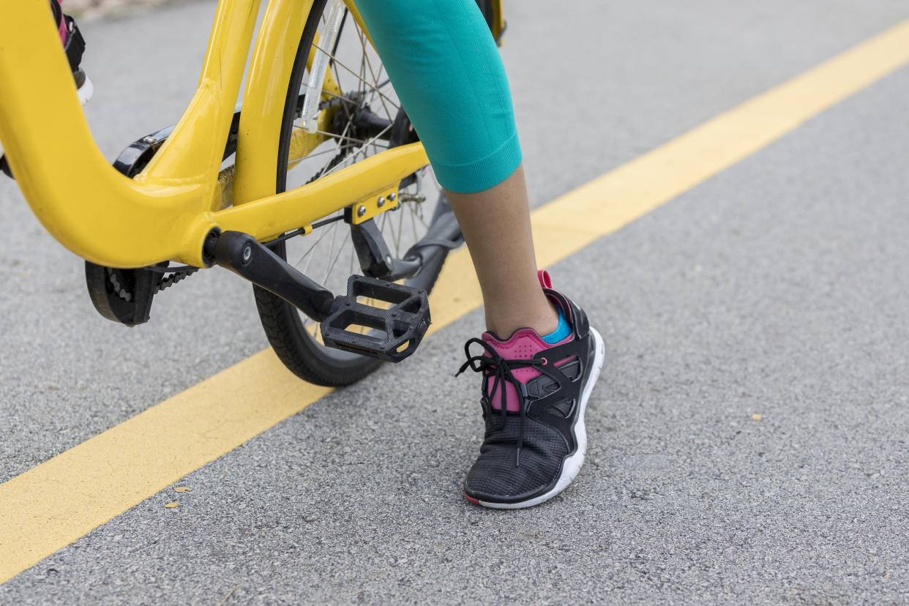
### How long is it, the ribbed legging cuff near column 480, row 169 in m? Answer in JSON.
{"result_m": 0.09}

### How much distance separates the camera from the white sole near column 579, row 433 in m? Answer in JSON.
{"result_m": 1.58}

